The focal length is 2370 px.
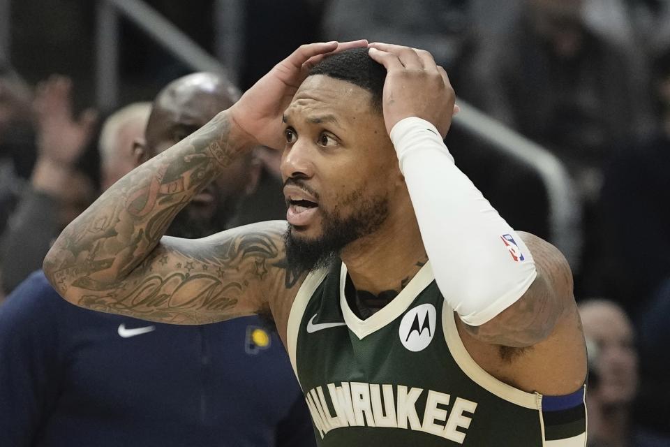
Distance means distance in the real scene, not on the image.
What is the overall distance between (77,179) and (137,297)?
5.99 m

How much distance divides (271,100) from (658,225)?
6.32 meters

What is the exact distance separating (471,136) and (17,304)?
654 centimetres

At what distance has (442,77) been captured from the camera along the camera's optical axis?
19.4 feet

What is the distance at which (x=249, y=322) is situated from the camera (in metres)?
7.93

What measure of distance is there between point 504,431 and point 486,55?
26.9 ft

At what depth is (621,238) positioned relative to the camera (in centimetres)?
1265

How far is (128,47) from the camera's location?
14.9m

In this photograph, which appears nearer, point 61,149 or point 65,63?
point 61,149

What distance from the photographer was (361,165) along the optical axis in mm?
6051

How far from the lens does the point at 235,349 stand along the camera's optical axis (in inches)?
307

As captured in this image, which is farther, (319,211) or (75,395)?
(75,395)

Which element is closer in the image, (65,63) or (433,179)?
(433,179)

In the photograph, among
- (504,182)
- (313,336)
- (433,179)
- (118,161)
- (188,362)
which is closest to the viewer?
(433,179)

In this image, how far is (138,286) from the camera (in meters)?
6.46

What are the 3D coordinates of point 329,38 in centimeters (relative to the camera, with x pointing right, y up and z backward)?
(-4, 111, -1416)

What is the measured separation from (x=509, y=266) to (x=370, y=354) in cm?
91

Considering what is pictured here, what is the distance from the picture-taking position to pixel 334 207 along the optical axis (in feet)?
19.8

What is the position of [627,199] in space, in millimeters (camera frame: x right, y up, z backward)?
(1561, 128, -12641)

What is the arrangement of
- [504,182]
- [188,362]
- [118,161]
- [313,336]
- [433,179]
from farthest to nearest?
[504,182], [118,161], [188,362], [313,336], [433,179]

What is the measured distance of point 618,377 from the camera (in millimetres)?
11695

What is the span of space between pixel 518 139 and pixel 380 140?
7093mm

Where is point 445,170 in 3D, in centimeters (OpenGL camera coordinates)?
(25, 12, -543)
